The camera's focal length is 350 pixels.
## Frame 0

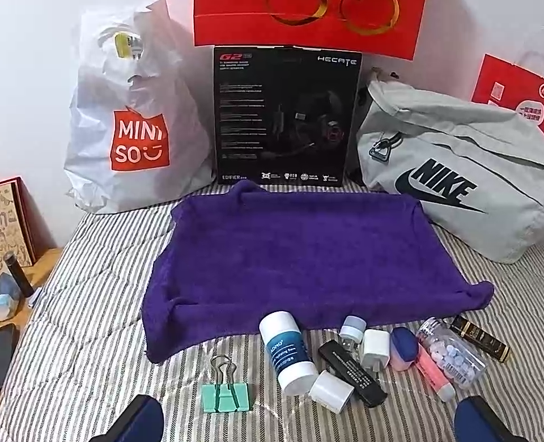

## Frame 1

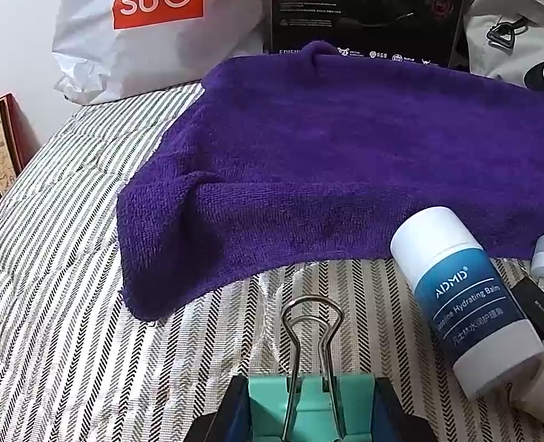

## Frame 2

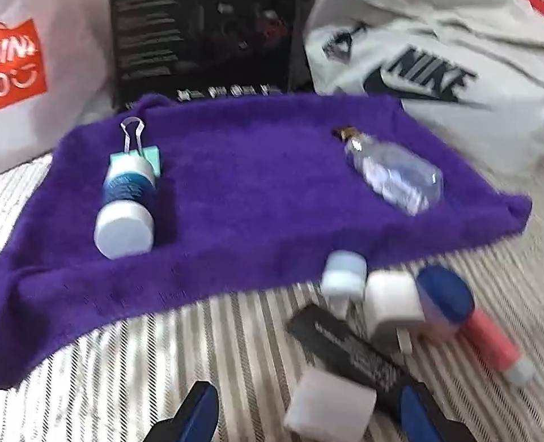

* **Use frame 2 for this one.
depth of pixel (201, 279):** 175 mm
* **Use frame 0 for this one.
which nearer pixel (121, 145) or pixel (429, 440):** pixel (429, 440)
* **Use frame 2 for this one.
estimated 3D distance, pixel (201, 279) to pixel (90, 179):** 167 mm
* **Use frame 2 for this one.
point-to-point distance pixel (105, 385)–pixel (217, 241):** 94 mm
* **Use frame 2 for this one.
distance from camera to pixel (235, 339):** 169 mm
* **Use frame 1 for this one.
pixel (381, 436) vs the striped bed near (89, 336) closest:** pixel (381, 436)
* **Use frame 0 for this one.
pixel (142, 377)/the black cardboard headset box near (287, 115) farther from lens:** the black cardboard headset box near (287, 115)
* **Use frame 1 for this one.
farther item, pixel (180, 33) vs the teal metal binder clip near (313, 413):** pixel (180, 33)
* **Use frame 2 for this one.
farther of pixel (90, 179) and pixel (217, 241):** pixel (90, 179)
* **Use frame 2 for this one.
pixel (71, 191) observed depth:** 246 mm
